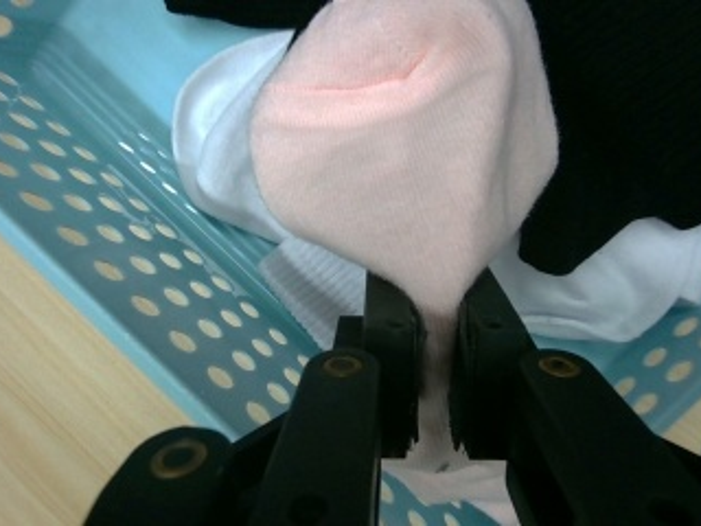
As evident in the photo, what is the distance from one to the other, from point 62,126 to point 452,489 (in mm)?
198

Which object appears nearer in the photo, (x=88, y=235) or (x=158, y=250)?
(x=88, y=235)

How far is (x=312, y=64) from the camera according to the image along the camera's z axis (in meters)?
0.093

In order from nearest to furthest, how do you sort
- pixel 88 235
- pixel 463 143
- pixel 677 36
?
pixel 463 143 → pixel 677 36 → pixel 88 235

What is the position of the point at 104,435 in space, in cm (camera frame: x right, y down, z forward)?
(-11.2, 7.9, 22.5)

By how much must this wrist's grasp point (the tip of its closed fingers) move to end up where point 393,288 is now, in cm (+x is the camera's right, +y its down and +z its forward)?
(-0.8, -0.2, -1.8)

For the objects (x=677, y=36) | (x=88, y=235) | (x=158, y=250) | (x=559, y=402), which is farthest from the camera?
(x=158, y=250)

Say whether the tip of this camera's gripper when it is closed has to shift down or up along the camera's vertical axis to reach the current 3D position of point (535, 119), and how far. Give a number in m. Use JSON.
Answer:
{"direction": "up", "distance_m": 0.035}

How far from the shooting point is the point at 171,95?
20.6 centimetres

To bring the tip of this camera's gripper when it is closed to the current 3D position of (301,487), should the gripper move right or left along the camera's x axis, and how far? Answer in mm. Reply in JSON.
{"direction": "left", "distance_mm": 22}

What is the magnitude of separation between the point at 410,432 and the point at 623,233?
0.113 metres

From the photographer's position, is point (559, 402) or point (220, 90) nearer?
point (559, 402)

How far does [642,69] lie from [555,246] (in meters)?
0.055

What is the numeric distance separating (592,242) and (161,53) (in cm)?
18.5

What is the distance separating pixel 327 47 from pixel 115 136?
15.3 centimetres

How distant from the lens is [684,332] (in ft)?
0.515

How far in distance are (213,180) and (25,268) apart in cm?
10.7

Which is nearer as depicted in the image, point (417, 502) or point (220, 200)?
point (417, 502)

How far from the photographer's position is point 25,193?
0.473ft

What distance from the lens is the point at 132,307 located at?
137mm

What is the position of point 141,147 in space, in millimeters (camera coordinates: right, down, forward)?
(-89, -49, 209)

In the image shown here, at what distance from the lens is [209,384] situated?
0.133 m

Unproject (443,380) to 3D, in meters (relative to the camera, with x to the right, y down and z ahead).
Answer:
(0.019, 0.024, 0.096)

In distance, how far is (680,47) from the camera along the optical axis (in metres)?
0.125

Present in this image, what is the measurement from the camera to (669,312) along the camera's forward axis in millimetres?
169

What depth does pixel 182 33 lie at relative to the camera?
203mm

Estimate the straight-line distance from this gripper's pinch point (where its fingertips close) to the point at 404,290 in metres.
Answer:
0.018
